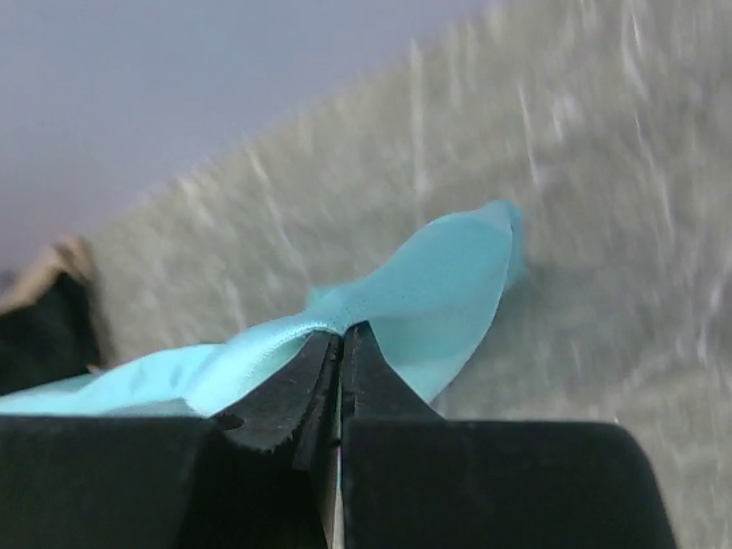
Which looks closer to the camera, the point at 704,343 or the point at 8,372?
the point at 704,343

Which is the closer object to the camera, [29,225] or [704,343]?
[704,343]

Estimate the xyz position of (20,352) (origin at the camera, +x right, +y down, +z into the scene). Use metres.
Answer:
(-0.506, 0.114, 0.756)

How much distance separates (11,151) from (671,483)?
750 mm

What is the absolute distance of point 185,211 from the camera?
70.1 centimetres

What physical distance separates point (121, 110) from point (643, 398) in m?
0.594

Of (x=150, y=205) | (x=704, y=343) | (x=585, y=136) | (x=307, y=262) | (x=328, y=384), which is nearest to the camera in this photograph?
(x=328, y=384)

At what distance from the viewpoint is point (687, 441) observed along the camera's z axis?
41.6 cm

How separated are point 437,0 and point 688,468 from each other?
1.569 feet

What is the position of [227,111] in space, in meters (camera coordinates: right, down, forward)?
(-0.166, -0.194, 0.614)

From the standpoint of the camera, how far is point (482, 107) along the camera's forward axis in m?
0.521

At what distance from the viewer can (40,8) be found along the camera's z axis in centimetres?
42.2

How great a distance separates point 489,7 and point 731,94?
24.0 cm

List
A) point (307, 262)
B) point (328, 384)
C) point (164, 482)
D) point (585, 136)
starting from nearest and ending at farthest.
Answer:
point (164, 482), point (328, 384), point (585, 136), point (307, 262)

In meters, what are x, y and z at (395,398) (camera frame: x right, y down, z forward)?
(0.005, 0.020, 0.086)

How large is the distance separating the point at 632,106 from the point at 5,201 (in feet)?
2.517

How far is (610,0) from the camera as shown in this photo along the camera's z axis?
473 mm

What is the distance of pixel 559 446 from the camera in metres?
0.033

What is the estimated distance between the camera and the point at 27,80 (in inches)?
19.48

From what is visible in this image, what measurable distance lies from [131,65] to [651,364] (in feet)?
1.816

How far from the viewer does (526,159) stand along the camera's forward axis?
0.496 metres

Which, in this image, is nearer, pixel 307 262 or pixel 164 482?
pixel 164 482

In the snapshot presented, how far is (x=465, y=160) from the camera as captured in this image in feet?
1.721
